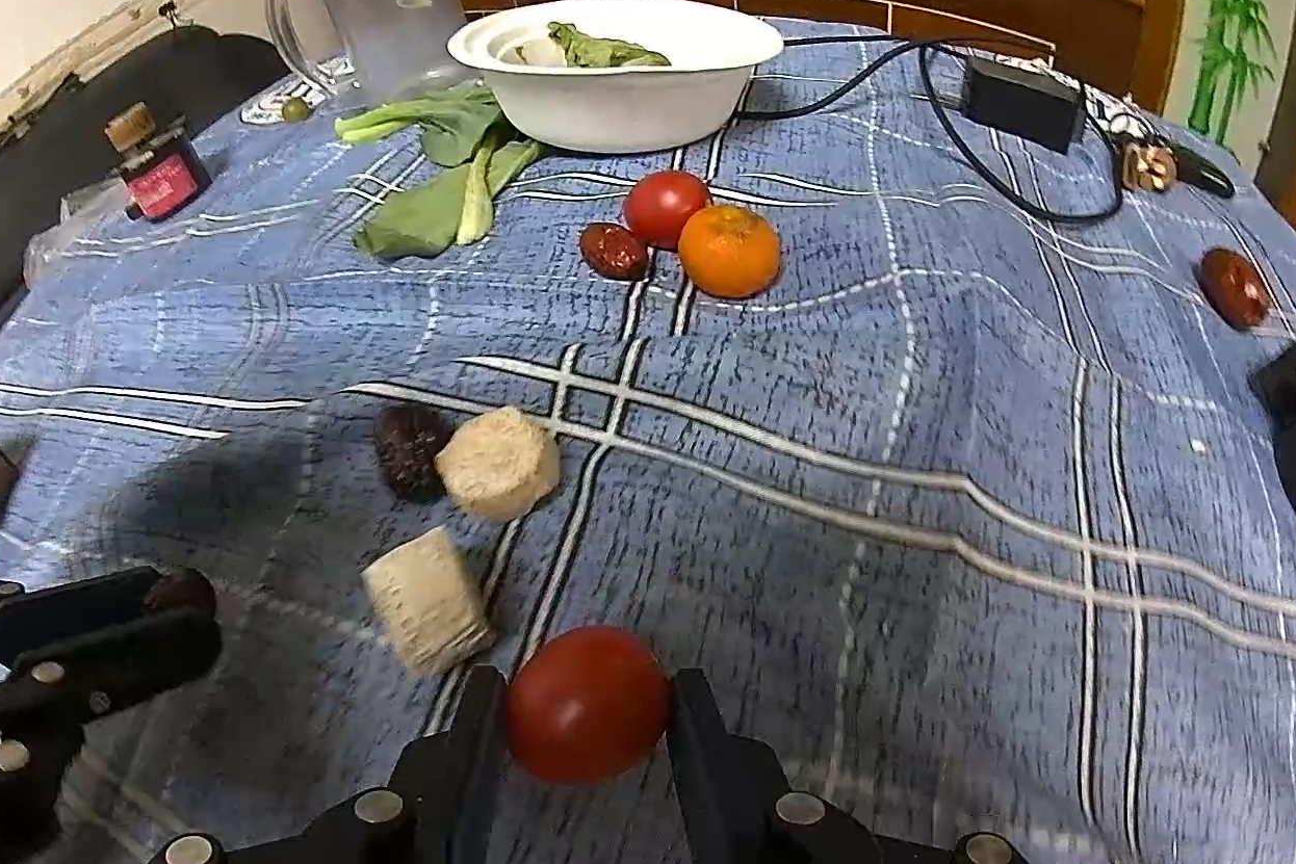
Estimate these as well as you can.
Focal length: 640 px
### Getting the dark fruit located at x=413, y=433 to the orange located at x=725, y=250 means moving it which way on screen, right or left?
right

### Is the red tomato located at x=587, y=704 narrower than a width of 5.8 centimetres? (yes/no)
yes

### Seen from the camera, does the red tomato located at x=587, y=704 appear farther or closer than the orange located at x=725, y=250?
closer

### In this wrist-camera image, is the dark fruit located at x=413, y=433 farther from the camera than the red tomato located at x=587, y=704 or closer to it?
farther

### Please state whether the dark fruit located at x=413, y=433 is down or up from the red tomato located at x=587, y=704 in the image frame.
up

